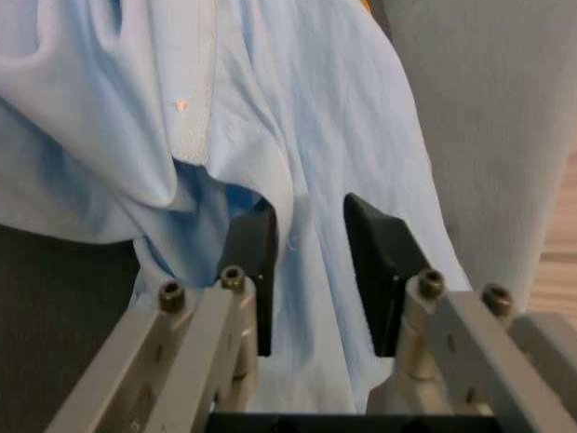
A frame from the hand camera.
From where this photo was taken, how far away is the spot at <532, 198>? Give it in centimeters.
About 33.1 cm from the camera.
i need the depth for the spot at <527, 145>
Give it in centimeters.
I'd estimate 34.9 cm.
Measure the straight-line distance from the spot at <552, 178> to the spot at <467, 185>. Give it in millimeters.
Straight line: 79 mm.
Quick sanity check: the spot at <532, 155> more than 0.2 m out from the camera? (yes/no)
Yes
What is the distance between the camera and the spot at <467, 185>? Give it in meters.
The spot at <467, 185> sits about 0.372 m away.
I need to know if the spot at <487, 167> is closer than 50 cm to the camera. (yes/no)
Yes
